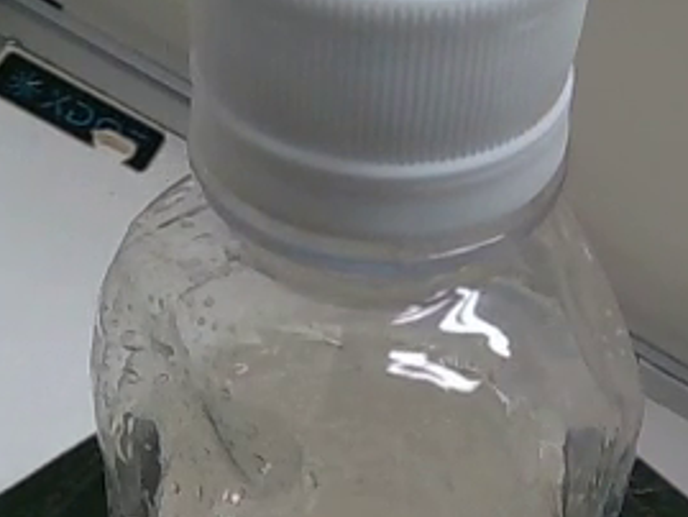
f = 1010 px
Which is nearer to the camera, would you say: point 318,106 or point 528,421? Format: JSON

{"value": "point 318,106"}

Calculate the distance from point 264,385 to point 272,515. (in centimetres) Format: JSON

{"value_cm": 1.4}

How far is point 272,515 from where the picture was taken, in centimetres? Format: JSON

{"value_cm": 10.5}

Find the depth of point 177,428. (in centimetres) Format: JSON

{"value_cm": 10.7}

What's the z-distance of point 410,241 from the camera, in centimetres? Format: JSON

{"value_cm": 9.4}

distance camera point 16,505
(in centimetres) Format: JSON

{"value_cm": 10.8}

